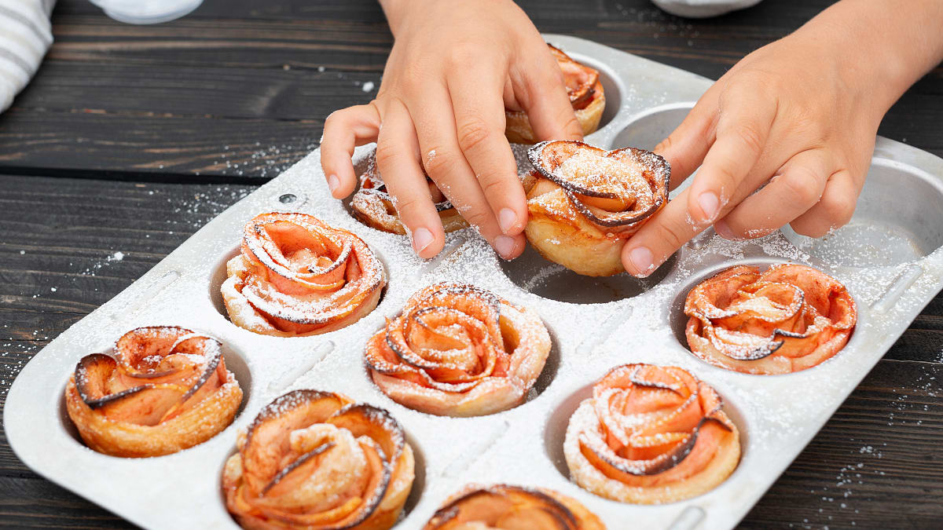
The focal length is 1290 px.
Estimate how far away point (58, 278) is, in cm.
56.5
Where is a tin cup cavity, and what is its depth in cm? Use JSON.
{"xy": [575, 283], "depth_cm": 56.0}
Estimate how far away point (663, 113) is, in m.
0.61
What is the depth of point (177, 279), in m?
0.52
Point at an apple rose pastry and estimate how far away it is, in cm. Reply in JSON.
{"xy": [458, 352], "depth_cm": 46.0}
